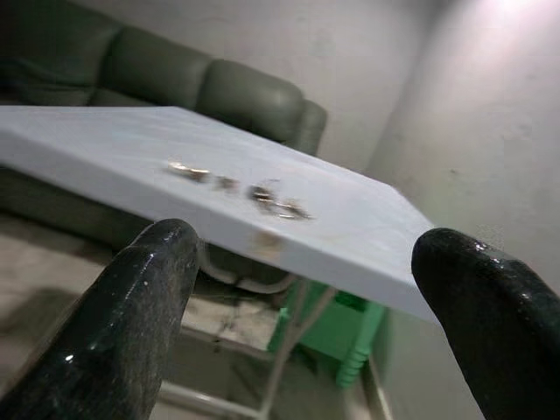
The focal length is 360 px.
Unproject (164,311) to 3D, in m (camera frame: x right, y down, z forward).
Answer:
(-0.026, 0.021, 0.076)

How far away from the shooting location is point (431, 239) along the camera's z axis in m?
0.098

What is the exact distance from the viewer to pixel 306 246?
0.427 metres

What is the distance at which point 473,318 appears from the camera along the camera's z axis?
3.04 inches

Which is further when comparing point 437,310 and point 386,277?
point 386,277

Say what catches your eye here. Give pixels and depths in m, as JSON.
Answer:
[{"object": "keys", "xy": [263, 194], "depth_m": 0.520}]

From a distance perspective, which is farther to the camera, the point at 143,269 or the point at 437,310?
the point at 437,310

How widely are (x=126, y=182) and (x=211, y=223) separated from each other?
0.112 meters

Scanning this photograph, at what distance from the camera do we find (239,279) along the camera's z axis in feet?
2.971

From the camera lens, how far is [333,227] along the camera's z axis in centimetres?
52.6

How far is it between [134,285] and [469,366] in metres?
0.074

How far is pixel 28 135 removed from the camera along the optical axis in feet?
1.390

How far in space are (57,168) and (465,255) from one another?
461 millimetres

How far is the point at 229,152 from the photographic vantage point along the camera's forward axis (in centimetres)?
75.9

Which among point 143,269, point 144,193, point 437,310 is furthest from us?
point 144,193

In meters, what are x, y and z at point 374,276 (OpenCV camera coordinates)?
(0.110, 0.079, 0.431)

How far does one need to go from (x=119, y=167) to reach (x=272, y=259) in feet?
0.724

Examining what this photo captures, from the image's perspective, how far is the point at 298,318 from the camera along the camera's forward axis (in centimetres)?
90.7
